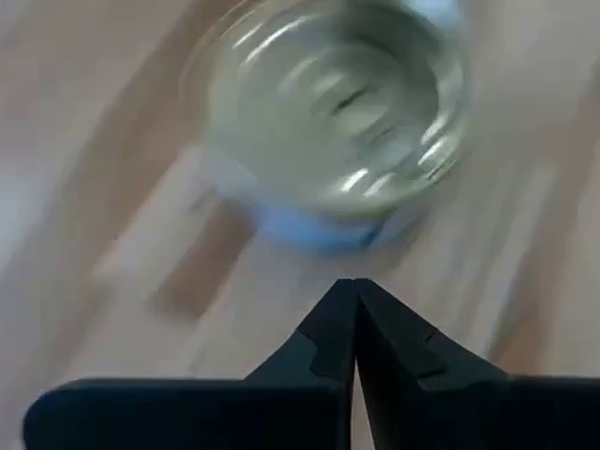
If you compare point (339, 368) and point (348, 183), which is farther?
point (348, 183)

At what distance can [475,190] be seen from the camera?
147 mm

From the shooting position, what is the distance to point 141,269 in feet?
0.491

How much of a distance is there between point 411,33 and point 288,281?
4.11 inches

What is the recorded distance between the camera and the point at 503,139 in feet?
0.502

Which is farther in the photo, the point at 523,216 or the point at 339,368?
the point at 523,216

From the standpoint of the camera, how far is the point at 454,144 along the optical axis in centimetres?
14.9

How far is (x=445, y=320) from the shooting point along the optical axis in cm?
13.2

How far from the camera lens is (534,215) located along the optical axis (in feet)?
0.463

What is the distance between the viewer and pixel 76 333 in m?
0.144

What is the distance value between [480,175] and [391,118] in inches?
1.56

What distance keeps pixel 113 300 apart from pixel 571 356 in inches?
6.13

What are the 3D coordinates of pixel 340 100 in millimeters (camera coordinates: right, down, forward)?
(16, -47, 154)

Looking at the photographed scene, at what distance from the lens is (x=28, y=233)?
160mm

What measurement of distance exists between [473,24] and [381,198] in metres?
0.098

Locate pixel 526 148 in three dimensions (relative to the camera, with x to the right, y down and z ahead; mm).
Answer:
(87, -30, 151)

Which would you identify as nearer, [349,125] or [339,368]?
[339,368]
